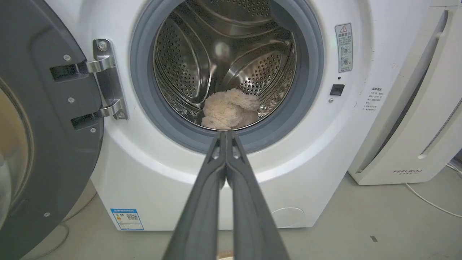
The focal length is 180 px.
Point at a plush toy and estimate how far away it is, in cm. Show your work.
Position in the image: (229, 109)
Endpoints: (203, 109), (258, 109)
Apparent size = 258 - 203 = 55 px
Actual size ≈ 15.4 cm
Distance = focal length * actual size / apparent size = 180 * 15.4 / 55 = 50.4 cm
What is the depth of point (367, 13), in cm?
25.9
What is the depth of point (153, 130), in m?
0.366
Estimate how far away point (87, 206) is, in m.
0.607
